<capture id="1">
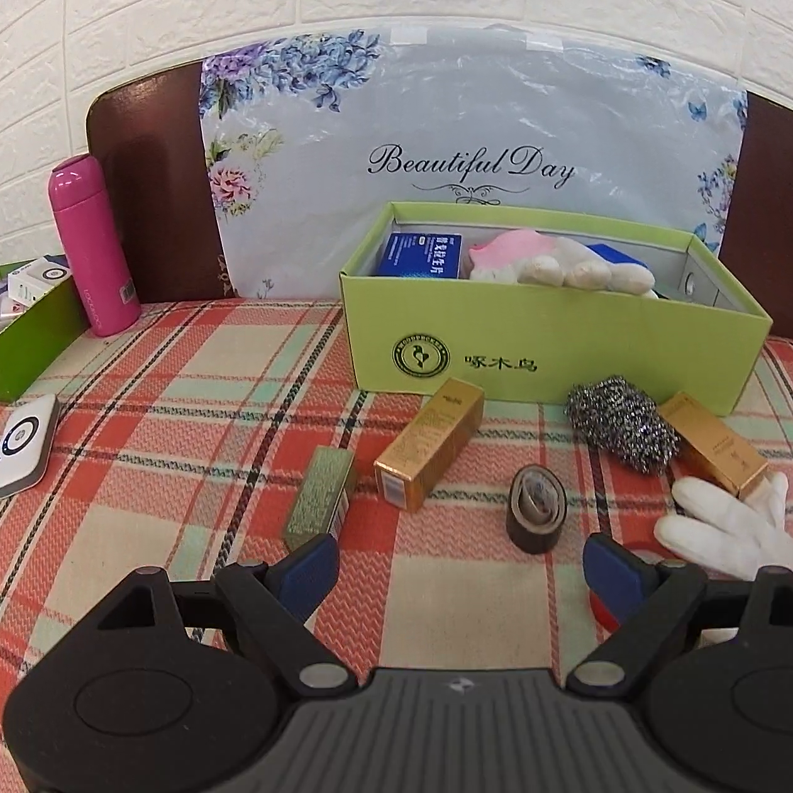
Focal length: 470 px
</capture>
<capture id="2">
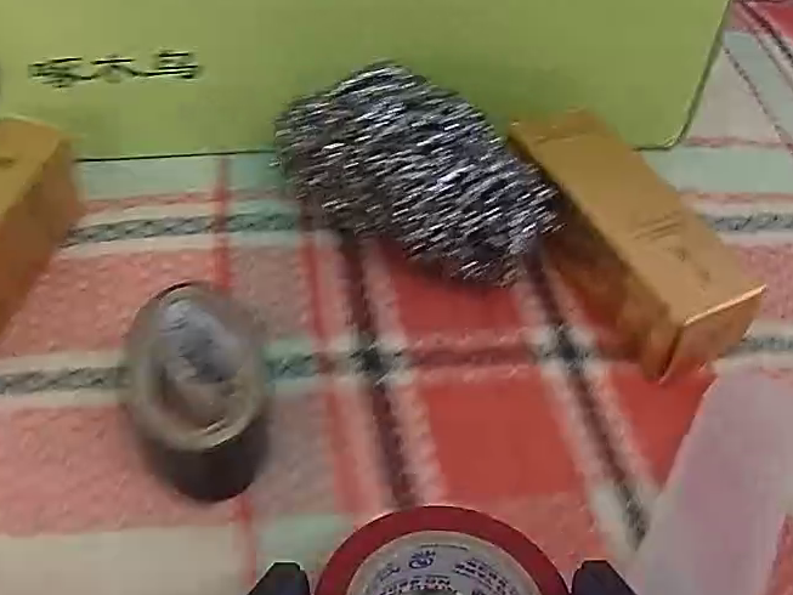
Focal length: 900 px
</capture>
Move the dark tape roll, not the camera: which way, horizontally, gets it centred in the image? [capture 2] right
